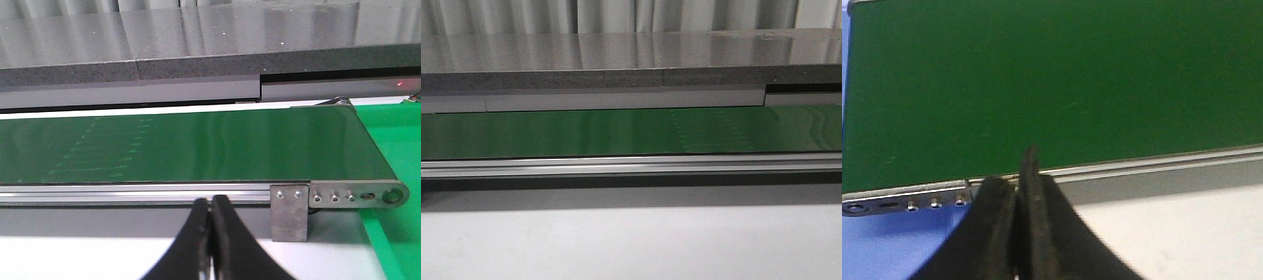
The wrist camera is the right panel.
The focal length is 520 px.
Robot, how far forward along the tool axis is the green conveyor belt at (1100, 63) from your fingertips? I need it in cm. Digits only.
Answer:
22.7
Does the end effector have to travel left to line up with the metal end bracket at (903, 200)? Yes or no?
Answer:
Yes.
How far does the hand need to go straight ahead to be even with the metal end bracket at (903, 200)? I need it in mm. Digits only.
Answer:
165
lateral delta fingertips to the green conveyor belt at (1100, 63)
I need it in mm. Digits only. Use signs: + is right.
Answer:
58
